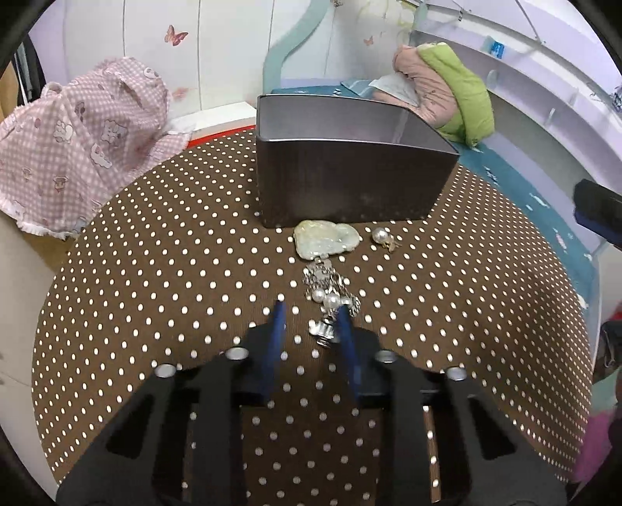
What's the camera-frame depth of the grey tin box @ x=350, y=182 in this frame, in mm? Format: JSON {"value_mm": 144}
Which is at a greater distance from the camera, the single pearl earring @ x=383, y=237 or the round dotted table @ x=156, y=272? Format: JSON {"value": "single pearl earring"}
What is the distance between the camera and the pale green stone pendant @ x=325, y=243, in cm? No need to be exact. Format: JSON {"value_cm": 15}
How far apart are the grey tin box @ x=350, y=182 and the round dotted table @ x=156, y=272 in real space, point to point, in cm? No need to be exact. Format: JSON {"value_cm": 14}
